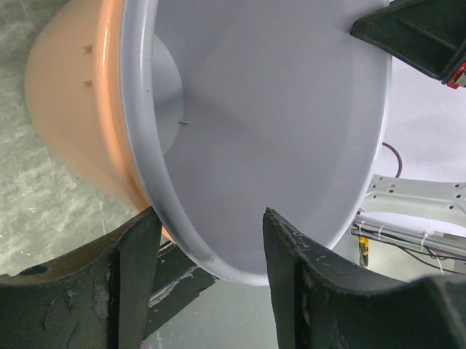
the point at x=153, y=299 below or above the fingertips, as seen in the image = below
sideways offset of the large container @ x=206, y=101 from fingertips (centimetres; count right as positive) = -1.4
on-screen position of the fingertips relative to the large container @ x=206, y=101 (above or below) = below
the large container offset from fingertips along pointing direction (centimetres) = 18.2
